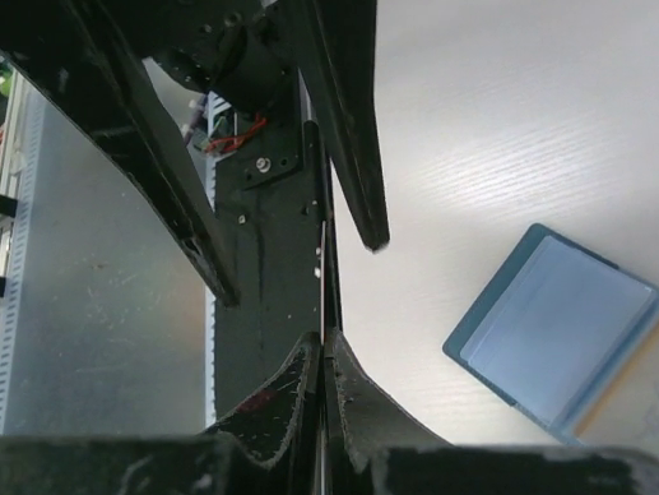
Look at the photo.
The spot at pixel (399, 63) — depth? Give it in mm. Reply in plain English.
The spot at pixel (399, 63) lies at roughly 421 mm from the camera.
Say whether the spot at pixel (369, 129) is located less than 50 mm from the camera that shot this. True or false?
False
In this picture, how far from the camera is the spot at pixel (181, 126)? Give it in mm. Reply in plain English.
The camera is separated from the spot at pixel (181, 126) by 560 mm.
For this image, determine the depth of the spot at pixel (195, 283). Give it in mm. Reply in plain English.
In this image, the depth of the spot at pixel (195, 283) is roughly 475 mm.
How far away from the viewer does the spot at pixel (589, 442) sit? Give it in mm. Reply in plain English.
The depth at the spot at pixel (589, 442) is 265 mm.
